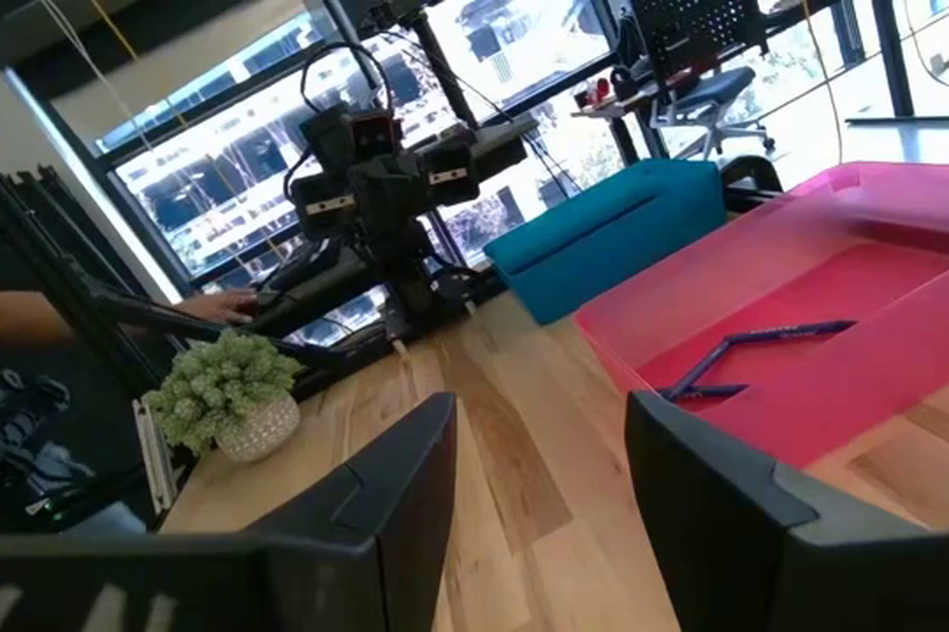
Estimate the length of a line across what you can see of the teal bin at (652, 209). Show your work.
Physical span ≈ 25.0 cm
Edge pixels: (510, 289), (718, 175)
Span in pixels = sqrt((718 - 510)^2 + (289 - 175)^2) = 237 px
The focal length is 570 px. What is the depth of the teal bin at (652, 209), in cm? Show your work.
Distance = focal length * physical span / span in pixels = 570 * 25.0 / 237 = 60.1 cm
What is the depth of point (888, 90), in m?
3.164
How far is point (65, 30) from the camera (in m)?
2.918
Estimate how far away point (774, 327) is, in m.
0.420
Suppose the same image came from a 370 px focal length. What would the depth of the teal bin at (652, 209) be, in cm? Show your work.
Distance = focal length * physical span / span in pixels = 370 * 25.0 / 237 = 39.0 cm
